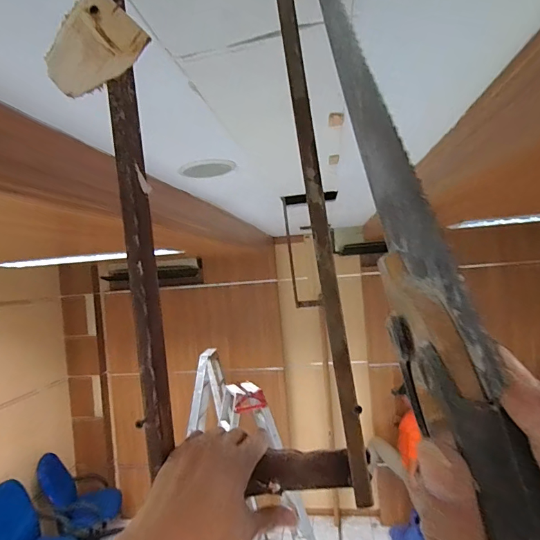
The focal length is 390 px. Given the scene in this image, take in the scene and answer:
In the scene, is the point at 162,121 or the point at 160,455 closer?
the point at 160,455

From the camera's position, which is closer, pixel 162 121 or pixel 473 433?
pixel 473 433

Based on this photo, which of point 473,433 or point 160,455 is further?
point 160,455

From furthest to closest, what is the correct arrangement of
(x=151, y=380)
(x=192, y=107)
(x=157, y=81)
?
1. (x=192, y=107)
2. (x=157, y=81)
3. (x=151, y=380)

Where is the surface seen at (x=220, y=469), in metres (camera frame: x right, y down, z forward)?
(-0.043, 0.172, 0.335)

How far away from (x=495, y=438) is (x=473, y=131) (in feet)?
3.15

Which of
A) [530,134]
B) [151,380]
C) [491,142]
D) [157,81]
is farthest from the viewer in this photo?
[157,81]

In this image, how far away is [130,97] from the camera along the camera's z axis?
0.36m

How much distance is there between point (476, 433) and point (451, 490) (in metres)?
0.02

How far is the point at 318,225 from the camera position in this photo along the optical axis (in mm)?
330

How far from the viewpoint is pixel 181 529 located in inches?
11.67

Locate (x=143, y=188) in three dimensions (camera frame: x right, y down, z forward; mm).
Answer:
(-122, -79, 375)

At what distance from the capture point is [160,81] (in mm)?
1048

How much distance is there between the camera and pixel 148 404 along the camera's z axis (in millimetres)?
353

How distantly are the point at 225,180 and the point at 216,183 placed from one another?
0.03m

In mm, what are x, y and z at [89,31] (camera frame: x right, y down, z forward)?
(-160, -211, 344)

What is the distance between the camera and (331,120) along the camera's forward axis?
96.4cm

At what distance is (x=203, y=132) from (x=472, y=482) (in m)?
1.23

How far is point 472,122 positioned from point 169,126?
0.80 meters

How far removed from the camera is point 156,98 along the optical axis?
1066 mm

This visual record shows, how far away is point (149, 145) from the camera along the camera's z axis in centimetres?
112.9

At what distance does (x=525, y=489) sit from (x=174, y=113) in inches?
46.74

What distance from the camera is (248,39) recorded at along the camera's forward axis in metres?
0.61
